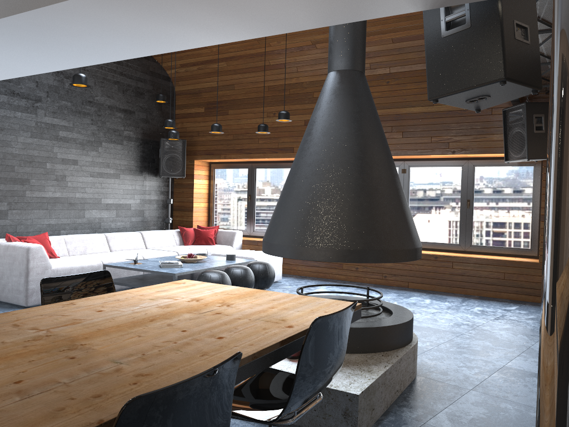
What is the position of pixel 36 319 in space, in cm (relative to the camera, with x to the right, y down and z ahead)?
(-101, 44, 201)

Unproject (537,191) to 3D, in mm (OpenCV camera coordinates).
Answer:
(3507, -291, 6843)

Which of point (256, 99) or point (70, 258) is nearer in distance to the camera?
point (70, 258)

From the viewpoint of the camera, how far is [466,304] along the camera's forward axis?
20.2 ft

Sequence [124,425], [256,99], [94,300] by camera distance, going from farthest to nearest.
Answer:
1. [256,99]
2. [94,300]
3. [124,425]

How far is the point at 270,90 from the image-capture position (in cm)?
845

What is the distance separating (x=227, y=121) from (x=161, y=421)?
811cm

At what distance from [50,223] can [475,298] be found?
614cm

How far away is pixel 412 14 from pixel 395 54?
73cm

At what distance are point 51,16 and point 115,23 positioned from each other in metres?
0.34

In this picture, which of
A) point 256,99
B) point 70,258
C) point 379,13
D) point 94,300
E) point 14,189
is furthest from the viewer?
point 256,99

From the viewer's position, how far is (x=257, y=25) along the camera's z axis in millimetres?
2841

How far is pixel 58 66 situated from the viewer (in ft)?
12.8

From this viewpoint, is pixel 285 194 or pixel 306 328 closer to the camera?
pixel 306 328

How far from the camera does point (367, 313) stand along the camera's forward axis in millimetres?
3777

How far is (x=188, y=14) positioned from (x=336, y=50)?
50.9 inches

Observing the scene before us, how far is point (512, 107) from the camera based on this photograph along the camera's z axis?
20.0 ft

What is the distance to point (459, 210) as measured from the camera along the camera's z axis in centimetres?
738

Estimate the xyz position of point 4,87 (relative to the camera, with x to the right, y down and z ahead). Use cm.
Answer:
(-377, -169, 663)

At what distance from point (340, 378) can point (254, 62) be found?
6.62 m

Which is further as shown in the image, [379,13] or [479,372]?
[479,372]

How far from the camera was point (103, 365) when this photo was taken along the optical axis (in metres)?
1.50

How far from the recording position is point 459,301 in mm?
6373
